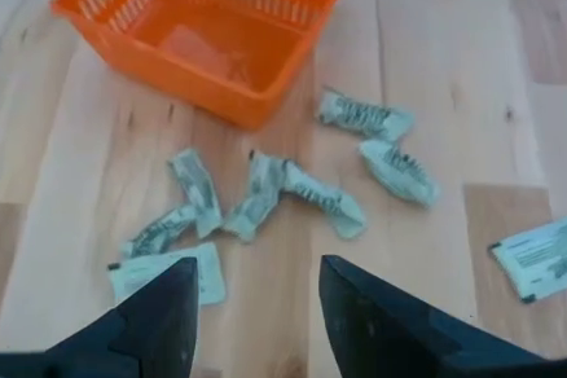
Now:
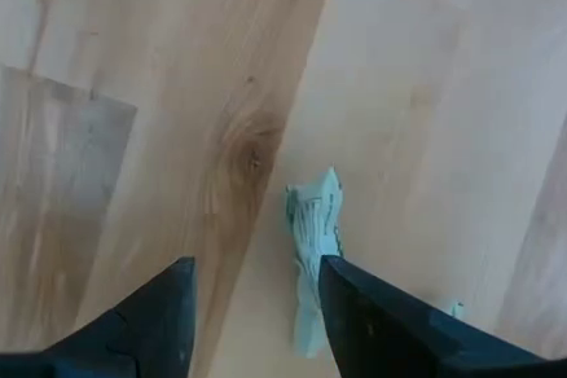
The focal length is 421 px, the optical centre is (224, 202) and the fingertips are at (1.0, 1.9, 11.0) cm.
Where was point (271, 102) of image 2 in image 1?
[296, 350]
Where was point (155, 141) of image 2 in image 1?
out of view
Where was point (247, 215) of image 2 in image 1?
out of view
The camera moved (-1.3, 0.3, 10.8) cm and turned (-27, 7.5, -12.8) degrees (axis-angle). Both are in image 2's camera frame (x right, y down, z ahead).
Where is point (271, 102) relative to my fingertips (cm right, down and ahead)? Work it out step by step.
Match in image 1: (296, 350)
Lens distortion: too large to triangulate
Depth by eye ≈ 12.7 cm
Right of the camera = (x − centre x) × depth / focal length = (271 − 224) × 12.7 / 421 = 1.4 cm
Down from the camera = (y − centre y) × depth / focal length = (102 − 202) × 12.7 / 421 = -3.0 cm
From the fingertips = (right, down, depth) − fingertips = (1.4, -3.0, 12.7) − (1.0, 1.9, 11.0) = (0.4, -4.9, 1.7) cm
Would the fingertips close on that exact spot? no
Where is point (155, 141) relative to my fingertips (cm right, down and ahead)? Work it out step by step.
Match in image 1: out of view, so can't triangulate
Depth by eye ≈ 12.4 cm
Right of the camera = (x − centre x) × depth / focal length = (155 − 224) × 12.4 / 421 = -2.0 cm
Down from the camera = (y − centre y) × depth / focal length = (141 − 202) × 12.4 / 421 = -1.8 cm
From the fingertips = (right, down, depth) − fingertips = (-2.0, -1.8, 12.4) − (1.0, 1.9, 11.0) = (-3.0, -3.7, 1.4) cm
Would the fingertips close on that exact spot? no
